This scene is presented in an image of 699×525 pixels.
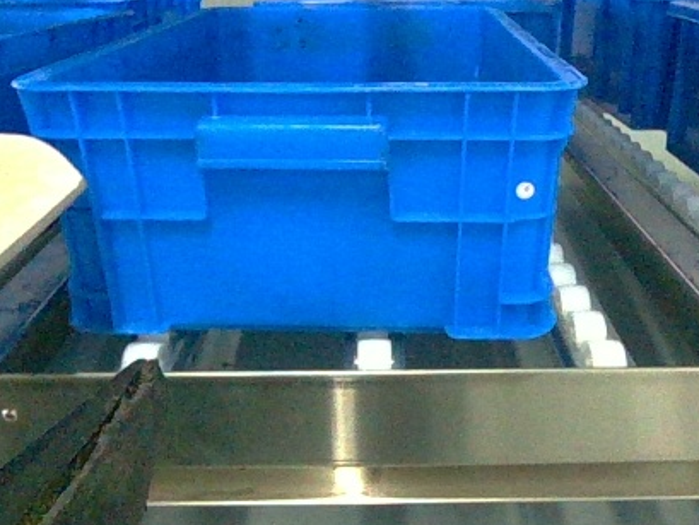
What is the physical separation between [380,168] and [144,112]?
5.27 inches

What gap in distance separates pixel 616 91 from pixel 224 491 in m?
0.744

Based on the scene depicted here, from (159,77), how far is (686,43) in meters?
0.561

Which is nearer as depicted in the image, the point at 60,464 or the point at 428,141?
the point at 60,464

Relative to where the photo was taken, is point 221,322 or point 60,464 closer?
point 60,464

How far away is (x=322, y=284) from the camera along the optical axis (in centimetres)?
42.6

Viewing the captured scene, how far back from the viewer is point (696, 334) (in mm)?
457

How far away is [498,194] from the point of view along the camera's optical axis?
0.390 meters

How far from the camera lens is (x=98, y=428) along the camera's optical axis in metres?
0.084

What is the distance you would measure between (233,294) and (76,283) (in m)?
0.098

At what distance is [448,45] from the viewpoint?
0.761 m

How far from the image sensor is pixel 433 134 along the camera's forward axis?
1.222 feet

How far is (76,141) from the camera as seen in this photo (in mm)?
390

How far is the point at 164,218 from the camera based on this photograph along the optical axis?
405 mm

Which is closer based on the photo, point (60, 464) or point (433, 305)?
point (60, 464)

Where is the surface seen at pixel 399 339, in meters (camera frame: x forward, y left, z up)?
(0.448, -0.033, -0.050)

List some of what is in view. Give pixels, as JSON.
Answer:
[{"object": "shelf rail", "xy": [383, 423]}]

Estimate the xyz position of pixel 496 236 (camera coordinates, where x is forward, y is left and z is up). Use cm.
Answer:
(40.3, -8.7, 1.6)
